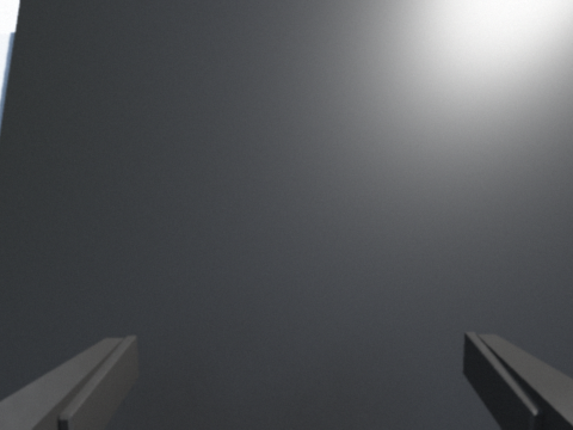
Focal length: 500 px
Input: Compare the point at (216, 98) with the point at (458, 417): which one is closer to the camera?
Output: the point at (458, 417)
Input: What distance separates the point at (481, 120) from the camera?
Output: approx. 18.7cm
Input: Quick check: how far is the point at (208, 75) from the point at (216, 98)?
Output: approx. 1.0cm
